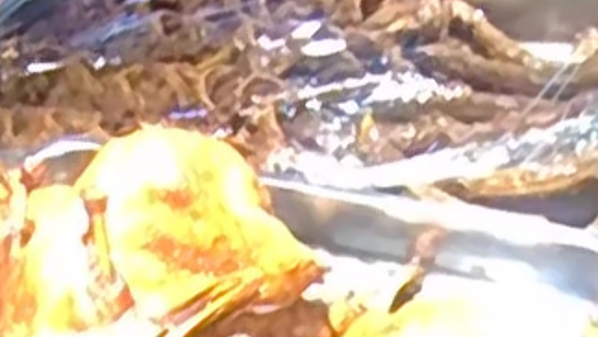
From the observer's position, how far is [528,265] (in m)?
0.696

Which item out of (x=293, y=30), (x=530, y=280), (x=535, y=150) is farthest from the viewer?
(x=293, y=30)

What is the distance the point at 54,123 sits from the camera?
2.947 feet

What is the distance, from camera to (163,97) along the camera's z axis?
0.947 metres

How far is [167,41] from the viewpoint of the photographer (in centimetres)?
103.9

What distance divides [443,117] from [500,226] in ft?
0.740

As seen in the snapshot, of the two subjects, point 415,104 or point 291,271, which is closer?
point 291,271

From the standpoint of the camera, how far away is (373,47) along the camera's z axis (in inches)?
40.09

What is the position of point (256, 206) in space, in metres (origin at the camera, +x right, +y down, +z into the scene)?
(-0.021, 0.019, 0.587)

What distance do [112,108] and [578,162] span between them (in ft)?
1.240

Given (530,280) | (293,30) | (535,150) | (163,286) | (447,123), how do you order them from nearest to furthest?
(163,286)
(530,280)
(535,150)
(447,123)
(293,30)

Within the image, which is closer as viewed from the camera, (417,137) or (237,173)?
(237,173)

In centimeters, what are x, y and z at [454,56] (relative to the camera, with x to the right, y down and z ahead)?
(13.2, -9.5, 101.8)

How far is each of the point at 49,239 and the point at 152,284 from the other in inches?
2.04

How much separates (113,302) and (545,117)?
1.440ft

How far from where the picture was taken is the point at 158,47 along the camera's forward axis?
3.389ft

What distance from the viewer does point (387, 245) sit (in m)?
0.723

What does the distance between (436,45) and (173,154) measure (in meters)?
0.497

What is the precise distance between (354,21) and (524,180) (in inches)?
12.33

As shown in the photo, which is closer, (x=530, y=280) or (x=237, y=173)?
(x=237, y=173)

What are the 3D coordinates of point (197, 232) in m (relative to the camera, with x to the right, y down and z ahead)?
(-0.047, 0.030, 0.549)

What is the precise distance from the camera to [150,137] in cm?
57.8

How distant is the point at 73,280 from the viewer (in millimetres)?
508
